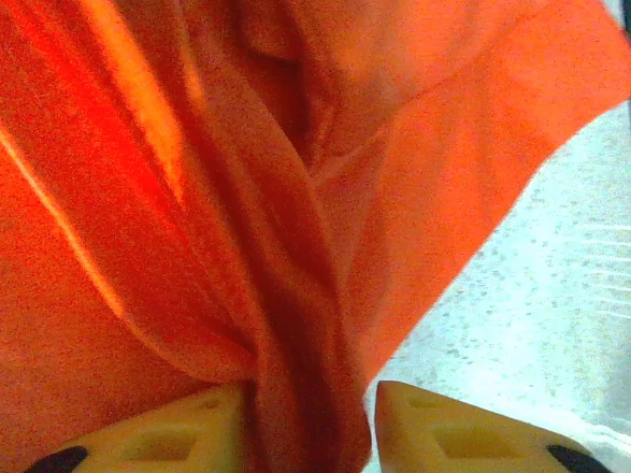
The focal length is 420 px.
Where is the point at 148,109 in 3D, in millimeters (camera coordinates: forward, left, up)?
(78, 31, 24)

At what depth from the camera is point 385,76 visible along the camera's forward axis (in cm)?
11.7

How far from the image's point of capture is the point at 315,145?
10.5cm

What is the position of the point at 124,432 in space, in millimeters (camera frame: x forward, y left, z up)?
(66, 31, -32)

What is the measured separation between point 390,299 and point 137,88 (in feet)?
0.30

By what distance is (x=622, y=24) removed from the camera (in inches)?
11.24

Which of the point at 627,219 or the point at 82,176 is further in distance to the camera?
the point at 627,219

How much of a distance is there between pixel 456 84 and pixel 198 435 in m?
0.14

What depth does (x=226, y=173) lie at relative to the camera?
0.08 meters

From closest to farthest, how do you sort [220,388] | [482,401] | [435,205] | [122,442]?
[122,442], [220,388], [435,205], [482,401]

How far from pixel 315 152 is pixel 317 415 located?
0.06m

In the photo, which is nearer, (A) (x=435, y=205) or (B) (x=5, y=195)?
(B) (x=5, y=195)

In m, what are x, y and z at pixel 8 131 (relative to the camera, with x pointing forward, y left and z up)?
(0.071, 0.053, 0.018)

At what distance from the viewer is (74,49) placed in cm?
7.4

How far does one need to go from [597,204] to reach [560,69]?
13.0 centimetres

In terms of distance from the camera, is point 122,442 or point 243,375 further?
point 243,375

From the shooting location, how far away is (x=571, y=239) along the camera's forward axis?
25.7 centimetres

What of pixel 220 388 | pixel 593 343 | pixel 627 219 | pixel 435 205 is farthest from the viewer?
pixel 627 219

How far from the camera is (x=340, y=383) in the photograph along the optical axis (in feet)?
0.30

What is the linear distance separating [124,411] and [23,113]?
2.43 inches

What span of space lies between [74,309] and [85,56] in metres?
0.05

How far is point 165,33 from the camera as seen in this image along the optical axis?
0.08m

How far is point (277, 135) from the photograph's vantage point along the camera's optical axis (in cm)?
8.9
